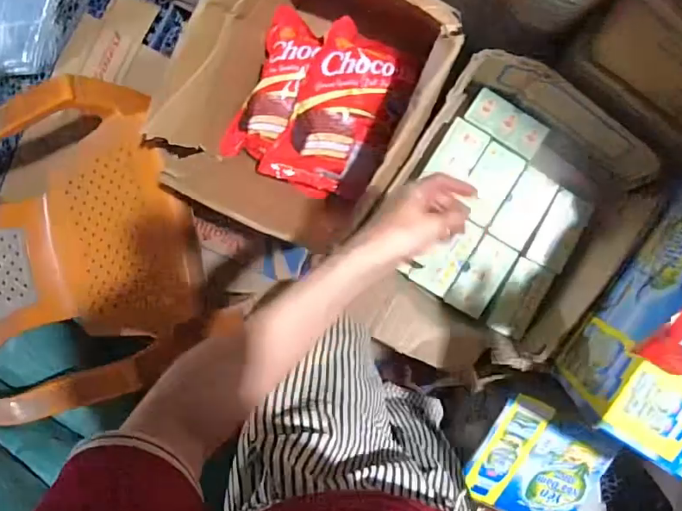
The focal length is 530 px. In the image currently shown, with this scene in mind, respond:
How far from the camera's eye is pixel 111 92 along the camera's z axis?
791mm

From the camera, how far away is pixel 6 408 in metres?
0.742

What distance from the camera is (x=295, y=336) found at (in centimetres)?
42.3

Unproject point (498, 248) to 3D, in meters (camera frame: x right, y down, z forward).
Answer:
(0.265, -0.012, 0.872)

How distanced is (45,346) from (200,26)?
651 mm

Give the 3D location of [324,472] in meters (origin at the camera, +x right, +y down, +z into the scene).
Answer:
(-0.022, 0.196, 0.456)

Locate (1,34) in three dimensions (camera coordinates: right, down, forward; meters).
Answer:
(-0.992, -0.585, 1.173)

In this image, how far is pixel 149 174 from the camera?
0.924 m

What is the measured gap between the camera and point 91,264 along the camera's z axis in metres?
0.961

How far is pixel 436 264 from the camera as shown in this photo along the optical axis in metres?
0.885

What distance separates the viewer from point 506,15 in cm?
82.6

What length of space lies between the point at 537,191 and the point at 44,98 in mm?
879

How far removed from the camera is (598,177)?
0.853 metres

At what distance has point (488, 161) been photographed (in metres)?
0.854
